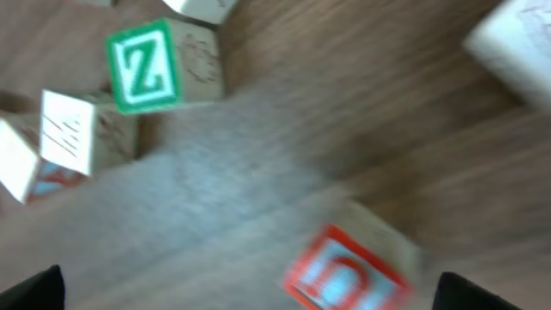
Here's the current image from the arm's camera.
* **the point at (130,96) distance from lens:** 5.7 inches.
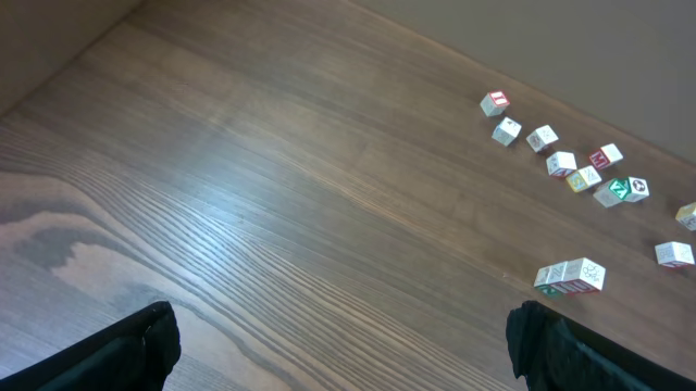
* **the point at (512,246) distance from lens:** 20.7 inches.
